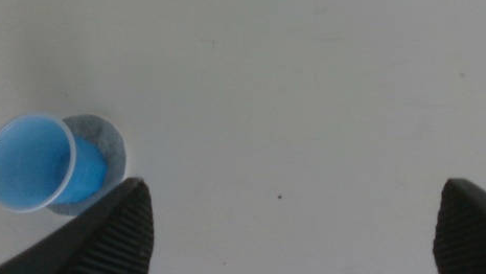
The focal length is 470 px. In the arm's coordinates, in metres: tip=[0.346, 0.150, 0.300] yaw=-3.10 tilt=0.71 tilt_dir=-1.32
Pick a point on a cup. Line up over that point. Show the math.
Cup: at (35, 162)
Spot straight below the gripper: (339, 239)
Gap right in the picture ≈ -0.241 m
Gap up in the picture ≈ 0.058 m
Picture right, in the arm's axes = (cos(yaw), sin(yaw)) = (cos(-3.10), sin(-3.10)) = (-0.999, -0.042)
Picture up, in the arm's axes = (-sin(yaw), cos(yaw)) = (0.042, -0.999)
Move = gap right × picture right + gap up × picture up = -0.241 × (-0.999, -0.042) + 0.058 × (0.042, -0.999) = (0.243, -0.048) m
Target = tip + move = (0.346, 0.150) + (0.243, -0.048) = (0.589, 0.102) m
Length of the move = √(0.243² + (-0.048)²) = 0.248 m
Lined up already (within 0.02 m)? 0.248 ≥ 0.02, so no
